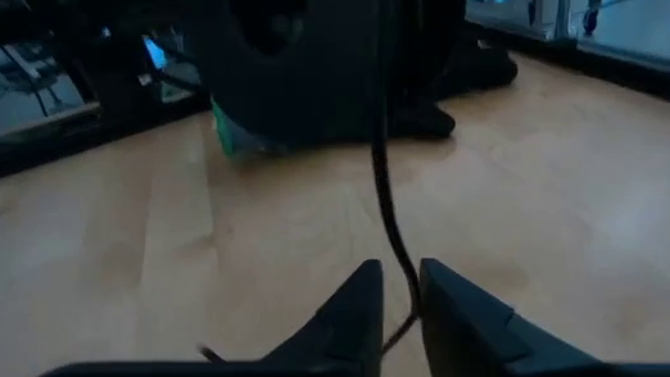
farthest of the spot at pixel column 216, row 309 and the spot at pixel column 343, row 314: The spot at pixel column 216, row 309.
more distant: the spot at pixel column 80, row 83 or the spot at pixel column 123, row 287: The spot at pixel column 80, row 83.
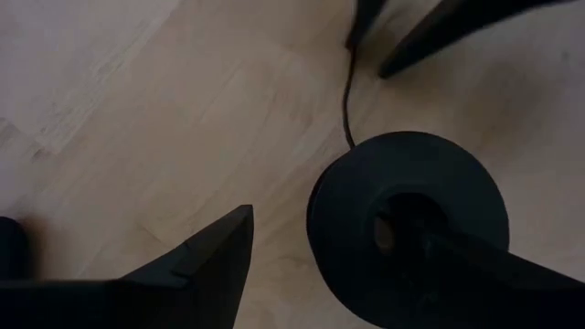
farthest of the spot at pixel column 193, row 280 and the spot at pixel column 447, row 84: The spot at pixel column 447, row 84.
